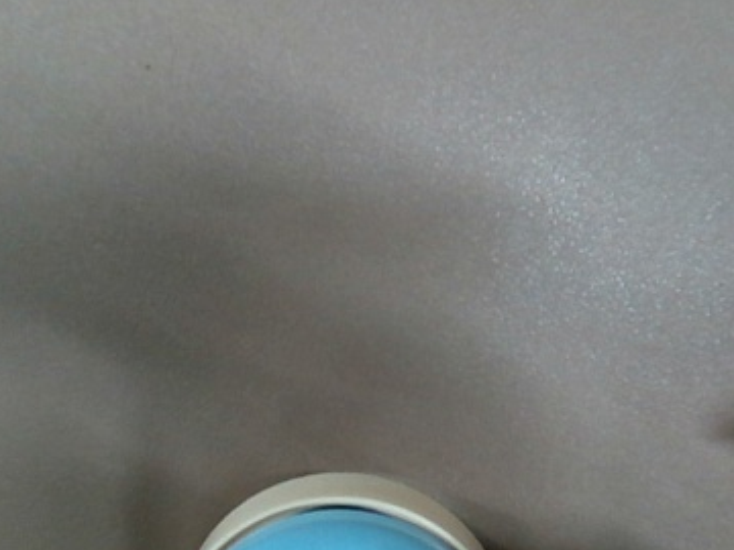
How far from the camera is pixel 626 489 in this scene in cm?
14.7

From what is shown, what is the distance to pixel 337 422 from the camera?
0.485 ft

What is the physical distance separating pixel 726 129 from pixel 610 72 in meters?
0.024

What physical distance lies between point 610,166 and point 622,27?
0.025m

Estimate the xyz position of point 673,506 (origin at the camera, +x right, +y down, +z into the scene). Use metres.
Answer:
(0.059, 0.045, 0.147)

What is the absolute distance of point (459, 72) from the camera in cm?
14.3

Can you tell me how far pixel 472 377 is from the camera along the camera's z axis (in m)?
0.147

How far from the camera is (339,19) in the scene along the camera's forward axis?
0.143 m

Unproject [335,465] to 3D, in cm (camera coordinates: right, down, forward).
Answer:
(-0.6, 3.6, 14.9)

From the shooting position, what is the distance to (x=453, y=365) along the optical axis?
0.481 ft

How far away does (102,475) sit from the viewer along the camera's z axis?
0.150 m

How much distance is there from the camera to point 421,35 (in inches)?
5.62

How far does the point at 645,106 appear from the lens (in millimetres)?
142

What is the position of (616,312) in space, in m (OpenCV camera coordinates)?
(0.047, 0.007, 0.145)

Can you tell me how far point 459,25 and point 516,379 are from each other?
2.58 inches

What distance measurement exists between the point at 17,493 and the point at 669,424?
4.89 inches

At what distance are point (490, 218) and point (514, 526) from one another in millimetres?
59

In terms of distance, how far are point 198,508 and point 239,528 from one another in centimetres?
1.5
